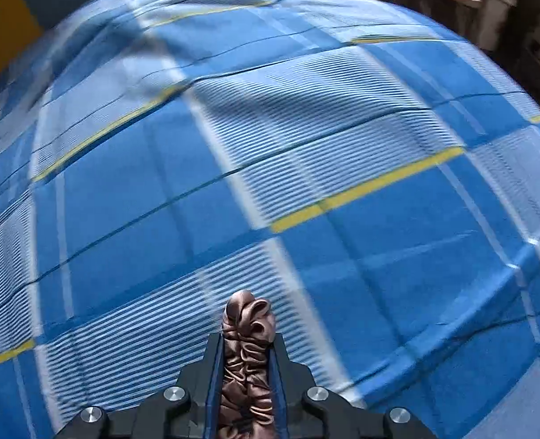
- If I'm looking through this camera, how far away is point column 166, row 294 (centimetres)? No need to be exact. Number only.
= 14
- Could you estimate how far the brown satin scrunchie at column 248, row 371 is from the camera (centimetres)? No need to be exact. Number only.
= 10
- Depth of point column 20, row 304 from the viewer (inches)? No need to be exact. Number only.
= 5
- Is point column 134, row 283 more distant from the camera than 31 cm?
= No.
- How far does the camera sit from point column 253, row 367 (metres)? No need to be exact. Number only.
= 0.10
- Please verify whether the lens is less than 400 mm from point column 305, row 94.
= Yes.
